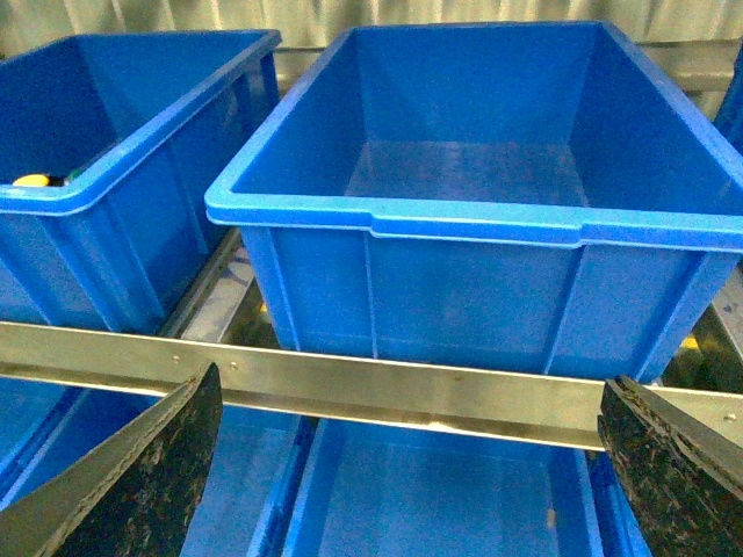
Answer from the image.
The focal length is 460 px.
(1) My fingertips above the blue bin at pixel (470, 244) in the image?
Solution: no
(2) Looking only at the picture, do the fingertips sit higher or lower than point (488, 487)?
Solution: higher
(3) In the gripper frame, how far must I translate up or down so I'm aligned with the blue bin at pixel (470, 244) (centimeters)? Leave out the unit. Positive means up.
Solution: -5.5
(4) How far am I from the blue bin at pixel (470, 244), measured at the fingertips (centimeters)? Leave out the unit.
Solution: 20.7
